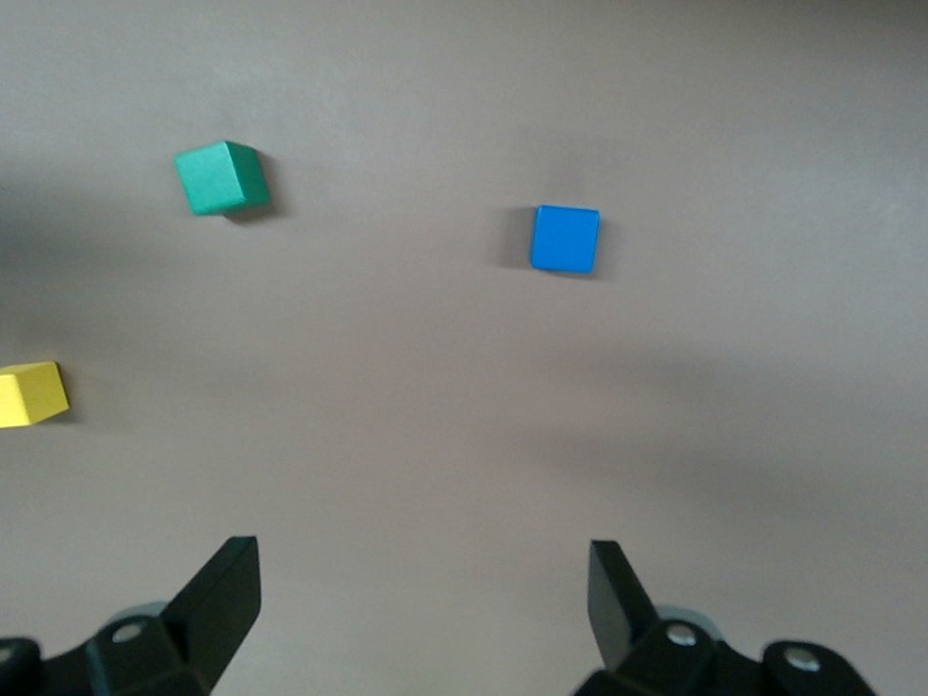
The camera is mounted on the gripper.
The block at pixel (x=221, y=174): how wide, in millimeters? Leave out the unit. 66
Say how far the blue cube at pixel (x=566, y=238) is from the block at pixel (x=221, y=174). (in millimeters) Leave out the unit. 282
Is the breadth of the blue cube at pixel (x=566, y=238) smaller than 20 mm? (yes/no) No.
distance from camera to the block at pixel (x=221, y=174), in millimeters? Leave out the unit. 449
